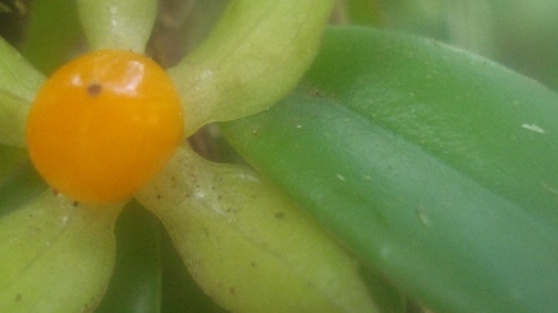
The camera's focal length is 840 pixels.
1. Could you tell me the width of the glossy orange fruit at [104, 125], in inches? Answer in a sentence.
The span of the glossy orange fruit at [104, 125] from edge to edge is 0.5 inches.
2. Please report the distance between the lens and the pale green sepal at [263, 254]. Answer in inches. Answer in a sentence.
In this image, the depth of the pale green sepal at [263, 254] is roughly 2.4 inches.
